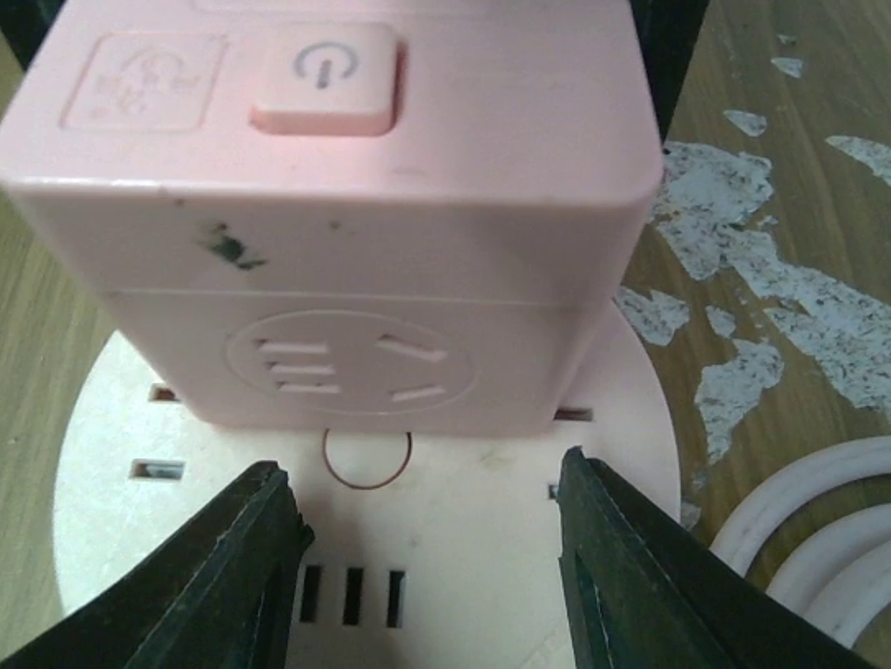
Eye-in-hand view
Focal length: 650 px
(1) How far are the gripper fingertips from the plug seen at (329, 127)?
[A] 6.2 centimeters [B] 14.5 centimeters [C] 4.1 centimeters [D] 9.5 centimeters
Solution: A
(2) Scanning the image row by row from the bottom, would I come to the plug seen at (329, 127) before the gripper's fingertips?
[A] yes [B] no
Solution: B
